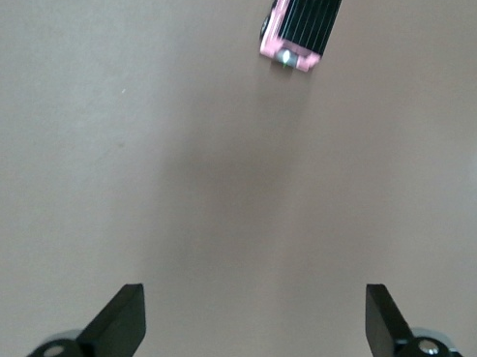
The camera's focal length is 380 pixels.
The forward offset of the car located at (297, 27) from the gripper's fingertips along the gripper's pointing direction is 15.9 cm.
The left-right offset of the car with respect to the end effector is 2.5 cm to the right.
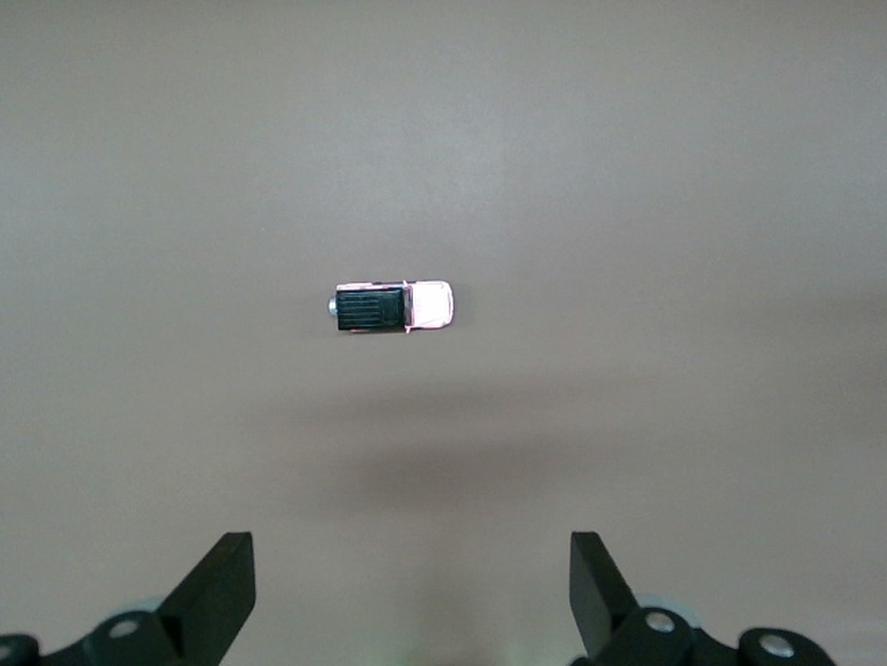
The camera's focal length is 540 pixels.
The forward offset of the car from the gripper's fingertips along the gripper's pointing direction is 40.7 cm.
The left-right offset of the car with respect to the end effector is 7.7 cm to the left.
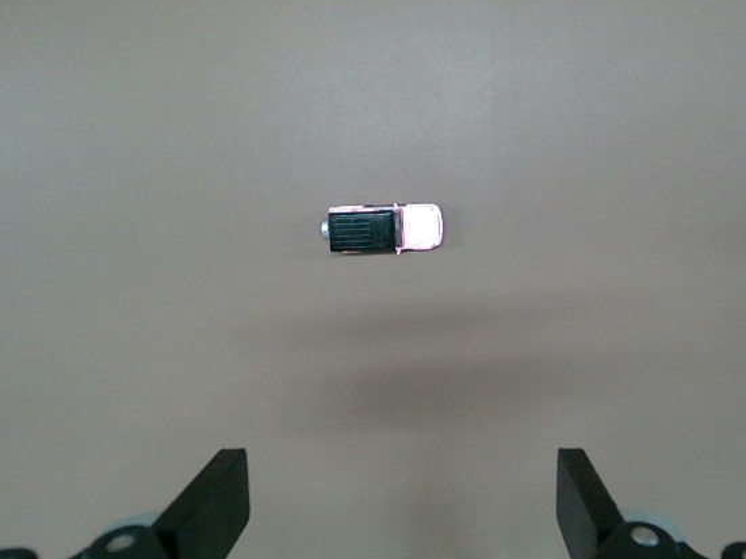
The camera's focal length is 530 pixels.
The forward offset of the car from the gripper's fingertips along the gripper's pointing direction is 40.7 cm.
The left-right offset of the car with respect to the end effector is 7.7 cm to the left.
